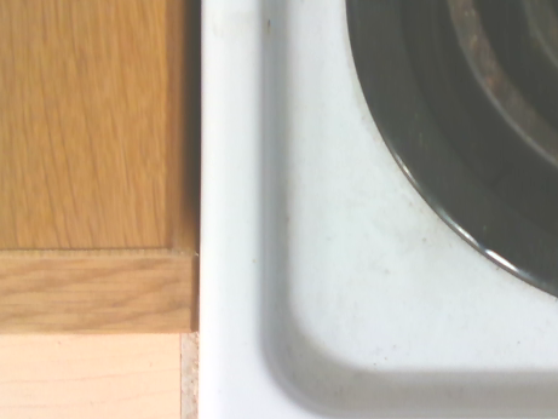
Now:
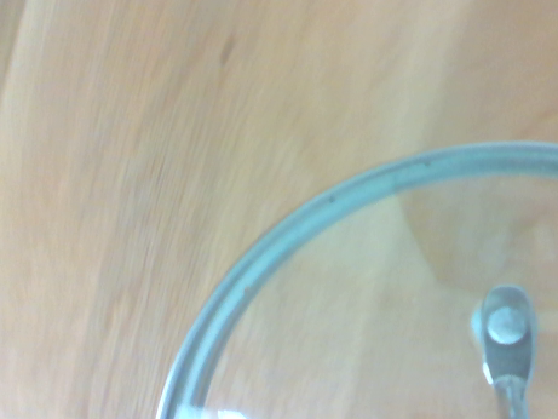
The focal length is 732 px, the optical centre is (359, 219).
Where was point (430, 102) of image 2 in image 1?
out of view
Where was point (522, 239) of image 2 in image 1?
out of view
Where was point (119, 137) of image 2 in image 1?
out of view
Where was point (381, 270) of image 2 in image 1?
out of view
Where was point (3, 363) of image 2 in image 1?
out of view
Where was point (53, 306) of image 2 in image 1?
out of view
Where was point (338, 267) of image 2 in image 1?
out of view
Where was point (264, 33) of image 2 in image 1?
out of view
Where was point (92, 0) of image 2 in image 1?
out of view
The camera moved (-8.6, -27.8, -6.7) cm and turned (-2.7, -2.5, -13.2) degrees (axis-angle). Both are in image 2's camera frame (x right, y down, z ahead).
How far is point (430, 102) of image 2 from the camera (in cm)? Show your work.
Same point in image 1: out of view, so can't triangulate
Estimated depth ≈ 26.4 cm
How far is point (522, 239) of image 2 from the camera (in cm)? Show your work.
Same point in image 1: out of view, so can't triangulate
Estimated depth ≈ 26.2 cm
